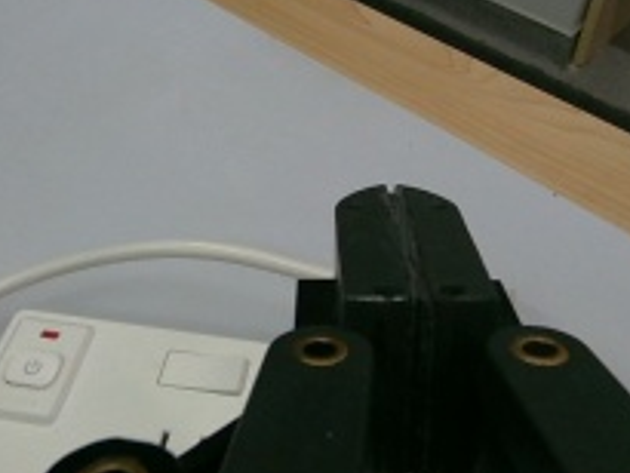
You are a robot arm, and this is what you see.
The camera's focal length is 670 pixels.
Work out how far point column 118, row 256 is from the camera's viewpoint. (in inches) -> 10.1
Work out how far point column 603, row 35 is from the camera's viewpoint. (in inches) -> 56.9
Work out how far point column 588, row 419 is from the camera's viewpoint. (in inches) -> 2.4
